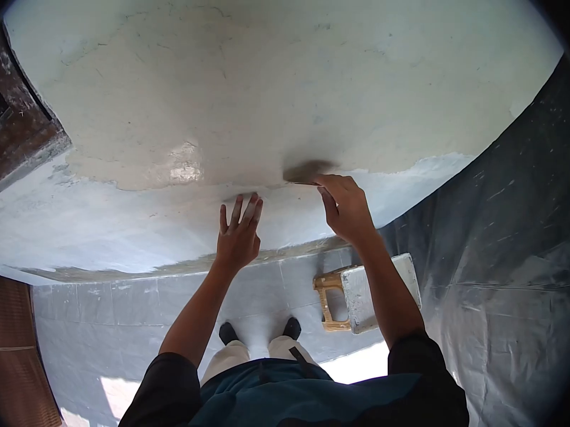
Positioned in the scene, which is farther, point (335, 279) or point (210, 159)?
point (335, 279)

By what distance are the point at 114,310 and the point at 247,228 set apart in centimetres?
141.7

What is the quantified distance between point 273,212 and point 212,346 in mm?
1033

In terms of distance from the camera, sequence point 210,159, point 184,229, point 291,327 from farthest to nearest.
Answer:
point 291,327 > point 184,229 > point 210,159

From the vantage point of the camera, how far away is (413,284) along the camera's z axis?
33.34 inches

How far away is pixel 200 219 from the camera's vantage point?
48.7 centimetres

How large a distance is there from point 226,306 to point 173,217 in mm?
933

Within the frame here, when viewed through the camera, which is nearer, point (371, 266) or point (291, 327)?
point (371, 266)

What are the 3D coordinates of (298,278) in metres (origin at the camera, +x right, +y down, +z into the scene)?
(0.084, 0.408, 1.326)

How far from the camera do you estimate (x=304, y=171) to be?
0.386 m

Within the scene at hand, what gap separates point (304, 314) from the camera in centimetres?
122.1

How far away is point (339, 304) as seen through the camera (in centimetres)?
117.5

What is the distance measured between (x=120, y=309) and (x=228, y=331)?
2.564 ft

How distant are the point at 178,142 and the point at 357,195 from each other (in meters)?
0.266

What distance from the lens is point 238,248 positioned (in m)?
0.436

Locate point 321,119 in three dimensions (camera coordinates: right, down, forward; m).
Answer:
(0.050, -0.126, 0.272)

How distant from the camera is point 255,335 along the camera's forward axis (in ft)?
3.623

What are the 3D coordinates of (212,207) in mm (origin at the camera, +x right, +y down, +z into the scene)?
(-151, -13, 443)

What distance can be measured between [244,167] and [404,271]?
901mm

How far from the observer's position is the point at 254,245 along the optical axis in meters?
0.476

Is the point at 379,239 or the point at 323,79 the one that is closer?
the point at 323,79

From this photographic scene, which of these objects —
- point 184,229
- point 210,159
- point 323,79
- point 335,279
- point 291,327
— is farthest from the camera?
point 291,327

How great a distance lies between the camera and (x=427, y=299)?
2.966ft
